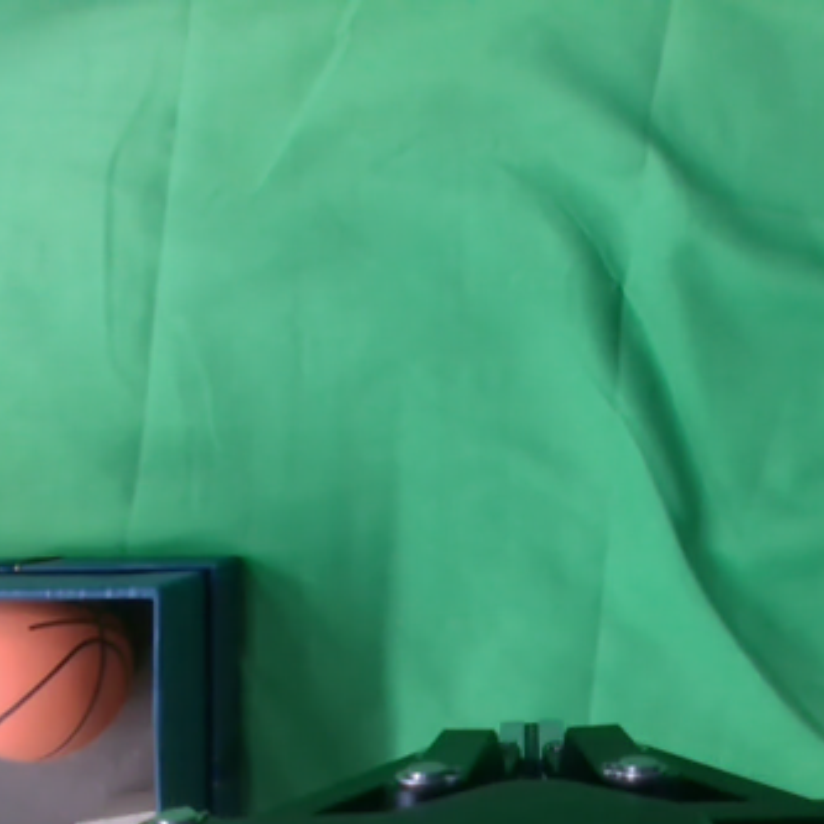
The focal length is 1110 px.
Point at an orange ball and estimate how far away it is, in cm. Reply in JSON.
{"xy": [35, 659], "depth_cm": 35.6}
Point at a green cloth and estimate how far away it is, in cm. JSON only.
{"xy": [711, 350], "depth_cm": 42.5}
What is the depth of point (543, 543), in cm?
42.5
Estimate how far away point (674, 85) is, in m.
0.43
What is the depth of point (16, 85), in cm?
42.5
